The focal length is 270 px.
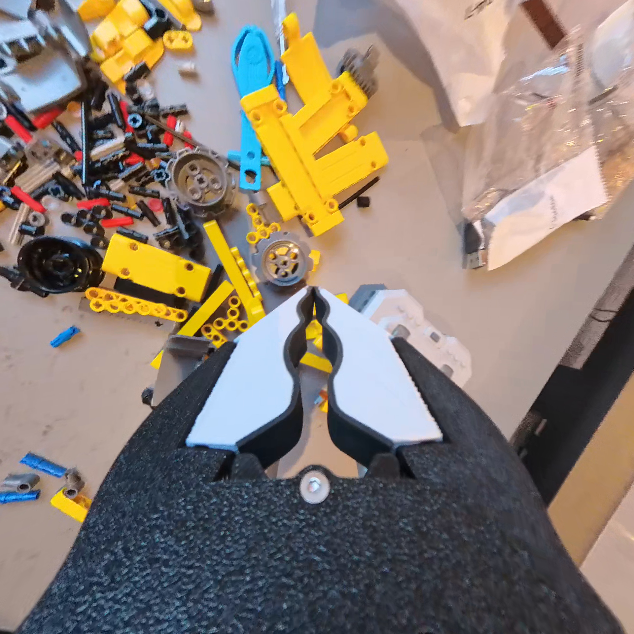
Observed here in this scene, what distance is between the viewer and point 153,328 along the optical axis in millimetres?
174

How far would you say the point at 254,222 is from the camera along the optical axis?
0.177 meters

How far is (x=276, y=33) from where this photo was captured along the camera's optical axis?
167 millimetres

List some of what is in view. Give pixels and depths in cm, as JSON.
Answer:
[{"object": "white block", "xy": [416, 326], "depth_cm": 18.4}, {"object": "small grey toothed wheel", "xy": [284, 263], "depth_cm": 18.0}]

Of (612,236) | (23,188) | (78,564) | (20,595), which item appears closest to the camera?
(78,564)

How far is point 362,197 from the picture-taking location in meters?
0.191

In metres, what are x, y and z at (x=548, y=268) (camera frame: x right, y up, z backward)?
(0.218, 0.045, -0.250)

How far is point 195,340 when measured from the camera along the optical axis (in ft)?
0.506

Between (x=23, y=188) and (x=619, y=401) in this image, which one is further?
(x=619, y=401)

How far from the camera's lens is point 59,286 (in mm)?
148

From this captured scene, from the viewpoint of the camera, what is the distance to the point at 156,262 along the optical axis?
163 millimetres

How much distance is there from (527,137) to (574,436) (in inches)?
10.06

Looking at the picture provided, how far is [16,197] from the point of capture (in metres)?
0.145

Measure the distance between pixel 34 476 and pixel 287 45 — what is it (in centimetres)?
31.0

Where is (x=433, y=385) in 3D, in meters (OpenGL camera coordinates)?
(0.035, -0.020, -0.079)

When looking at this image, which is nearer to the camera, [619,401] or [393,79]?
[393,79]

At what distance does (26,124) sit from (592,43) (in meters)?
0.392

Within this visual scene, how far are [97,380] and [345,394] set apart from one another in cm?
17.7
